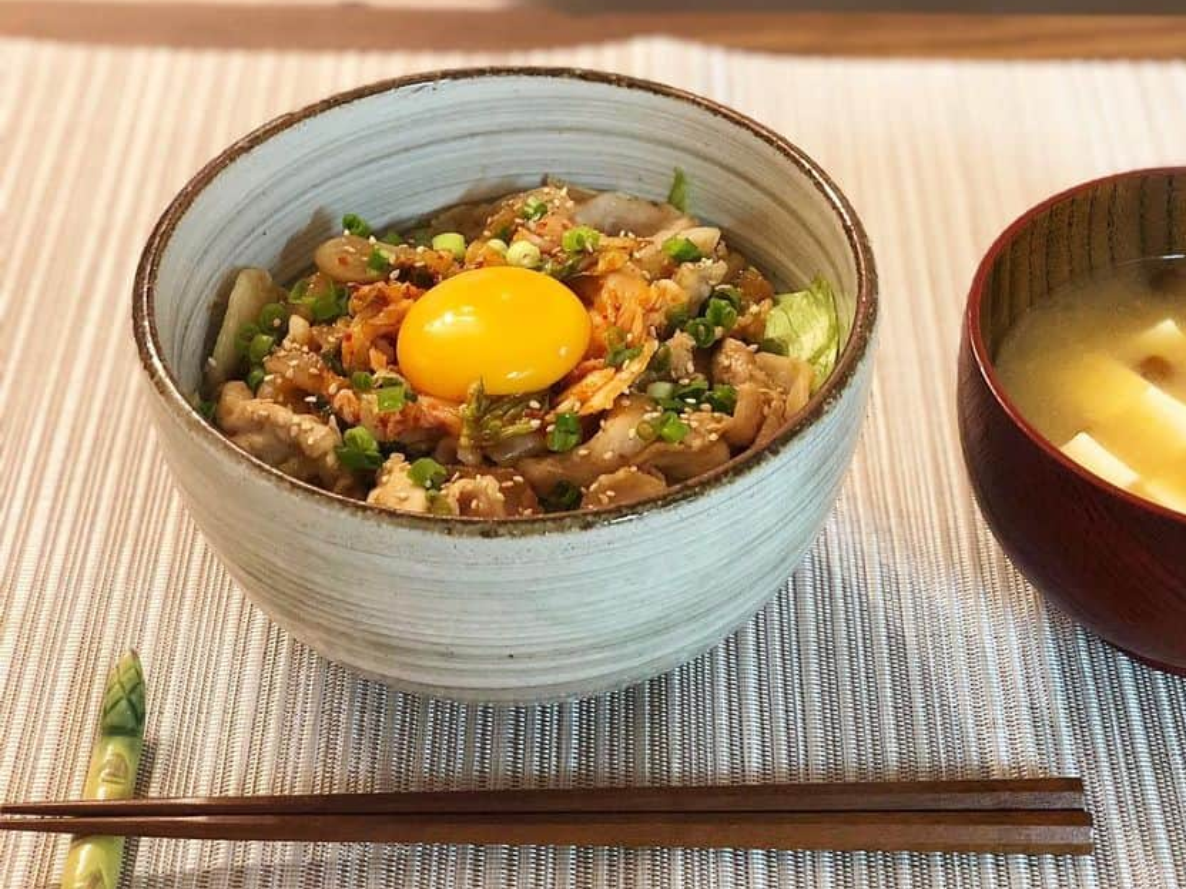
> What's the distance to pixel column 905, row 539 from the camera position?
497 mm from the camera.
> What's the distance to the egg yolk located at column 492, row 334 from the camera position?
439 mm from the camera.
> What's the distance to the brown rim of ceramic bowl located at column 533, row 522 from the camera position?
381 mm from the camera.
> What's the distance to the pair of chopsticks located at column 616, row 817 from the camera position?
420 mm from the camera.
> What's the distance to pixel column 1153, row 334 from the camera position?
485 mm from the camera.
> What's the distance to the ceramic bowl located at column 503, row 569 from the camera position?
384 mm from the camera.
